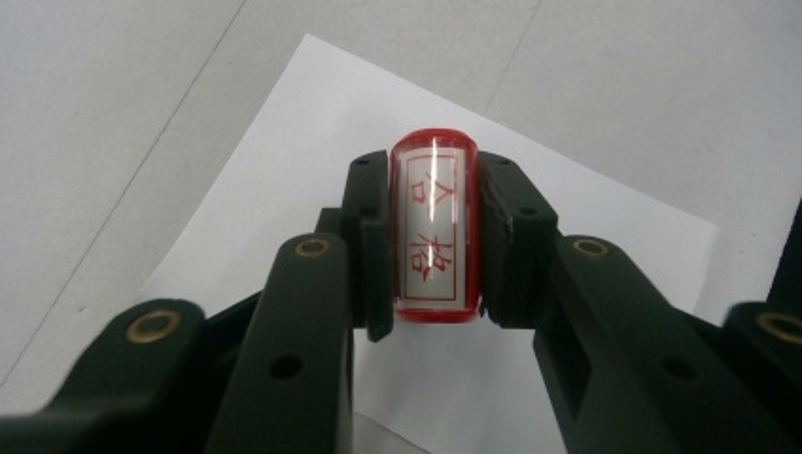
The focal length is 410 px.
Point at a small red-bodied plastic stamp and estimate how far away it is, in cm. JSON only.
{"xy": [432, 156], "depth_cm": 10.2}
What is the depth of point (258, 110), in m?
0.14
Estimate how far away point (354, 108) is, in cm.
13.7
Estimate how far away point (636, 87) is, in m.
0.14
